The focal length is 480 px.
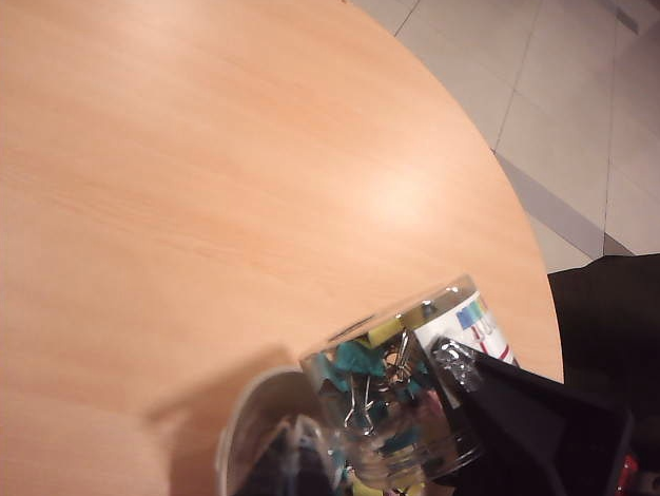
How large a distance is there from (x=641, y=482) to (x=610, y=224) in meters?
2.237

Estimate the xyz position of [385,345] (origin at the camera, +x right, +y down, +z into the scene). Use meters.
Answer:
(0.026, 0.045, 0.222)

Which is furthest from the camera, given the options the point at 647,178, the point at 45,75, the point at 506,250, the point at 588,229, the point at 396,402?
the point at 647,178

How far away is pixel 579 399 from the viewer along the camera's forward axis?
0.202 m

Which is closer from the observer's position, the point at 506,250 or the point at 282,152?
the point at 282,152

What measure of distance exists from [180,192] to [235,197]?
0.047 metres

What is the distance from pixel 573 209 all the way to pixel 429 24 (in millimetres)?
1066

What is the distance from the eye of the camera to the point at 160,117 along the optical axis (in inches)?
17.29

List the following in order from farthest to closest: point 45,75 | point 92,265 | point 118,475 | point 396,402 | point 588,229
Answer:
1. point 588,229
2. point 45,75
3. point 92,265
4. point 118,475
5. point 396,402

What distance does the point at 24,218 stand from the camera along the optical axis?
0.352 m

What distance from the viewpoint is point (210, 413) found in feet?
1.119

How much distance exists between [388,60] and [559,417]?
20.35 inches

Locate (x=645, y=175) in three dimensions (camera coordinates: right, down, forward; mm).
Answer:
(1614, -369, 2437)

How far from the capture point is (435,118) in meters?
0.601

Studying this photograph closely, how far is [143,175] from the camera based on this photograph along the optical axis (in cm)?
40.6

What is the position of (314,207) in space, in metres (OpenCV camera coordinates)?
(-0.015, -0.039, 0.462)

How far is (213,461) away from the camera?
32.8cm

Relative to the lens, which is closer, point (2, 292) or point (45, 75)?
point (2, 292)

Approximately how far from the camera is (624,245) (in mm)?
2073

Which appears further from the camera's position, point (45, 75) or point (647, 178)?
point (647, 178)

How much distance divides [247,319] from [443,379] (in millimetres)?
215

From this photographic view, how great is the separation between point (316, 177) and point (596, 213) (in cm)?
200.1

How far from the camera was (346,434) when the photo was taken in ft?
0.755
